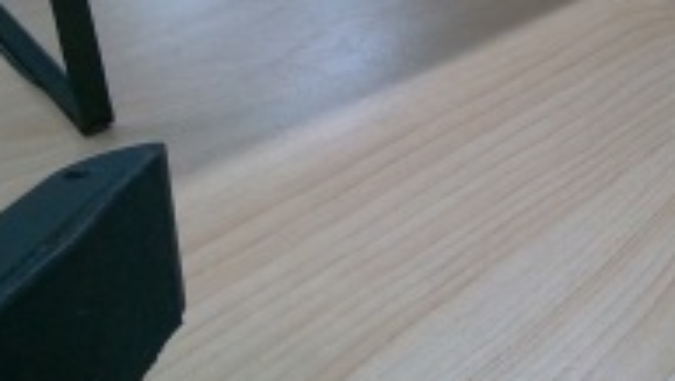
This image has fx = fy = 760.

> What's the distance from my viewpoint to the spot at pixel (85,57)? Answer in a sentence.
The distance between the lens and the spot at pixel (85,57) is 33.5 centimeters.
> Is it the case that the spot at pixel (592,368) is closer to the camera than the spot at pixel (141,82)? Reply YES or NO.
YES
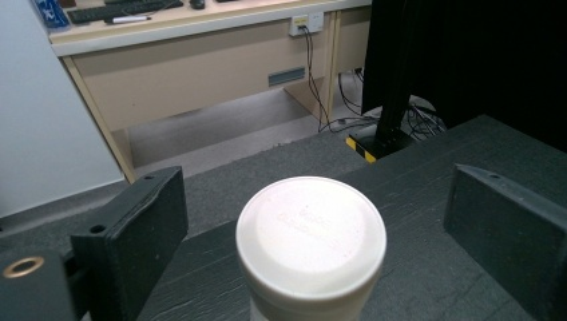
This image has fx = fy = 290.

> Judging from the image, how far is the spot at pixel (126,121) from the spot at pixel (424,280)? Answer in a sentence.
The 3D distance between the spot at pixel (126,121) and the spot at pixel (424,280) comes to 150.0 centimeters.
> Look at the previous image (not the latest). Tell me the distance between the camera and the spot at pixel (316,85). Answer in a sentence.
From where the picture was taken, the spot at pixel (316,85) is about 39.7 centimeters away.
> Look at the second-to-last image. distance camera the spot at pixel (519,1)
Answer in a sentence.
The scene depth at the spot at pixel (519,1) is 46.0 centimeters.
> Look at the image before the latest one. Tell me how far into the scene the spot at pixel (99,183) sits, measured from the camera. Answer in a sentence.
From the lens, the spot at pixel (99,183) is about 8.4 centimeters away.
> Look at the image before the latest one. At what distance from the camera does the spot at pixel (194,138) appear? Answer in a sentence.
The spot at pixel (194,138) has a depth from the camera of 36.6 centimeters.
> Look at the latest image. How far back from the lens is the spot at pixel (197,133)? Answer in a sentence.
From where the picture was taken, the spot at pixel (197,133) is about 195.3 centimeters away.
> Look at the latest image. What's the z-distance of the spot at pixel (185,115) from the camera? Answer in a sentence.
By my estimate, the spot at pixel (185,115) is 212.2 centimeters from the camera.
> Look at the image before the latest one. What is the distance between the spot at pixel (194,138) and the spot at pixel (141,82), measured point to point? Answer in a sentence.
As the crow flies, the spot at pixel (194,138) to the spot at pixel (141,82) is 6.1 centimeters.
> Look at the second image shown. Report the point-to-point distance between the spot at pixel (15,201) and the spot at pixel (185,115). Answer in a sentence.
A straight line from the spot at pixel (15,201) to the spot at pixel (185,115) would be 107.8 centimeters long.
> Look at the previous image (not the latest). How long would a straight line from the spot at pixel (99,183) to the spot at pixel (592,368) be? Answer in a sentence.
Going straight from the spot at pixel (99,183) to the spot at pixel (592,368) covers 21.0 centimeters.
